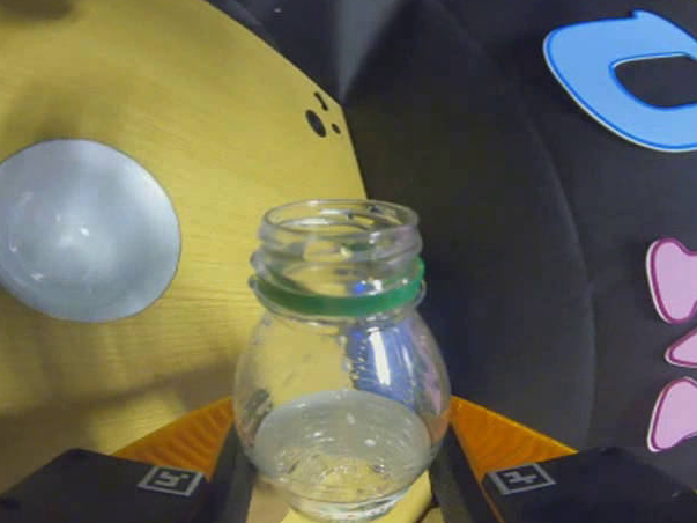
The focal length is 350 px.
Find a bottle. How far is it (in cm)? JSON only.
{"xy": [341, 398], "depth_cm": 8.7}
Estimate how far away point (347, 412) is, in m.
0.087
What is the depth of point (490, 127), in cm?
39.0
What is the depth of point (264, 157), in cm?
31.3
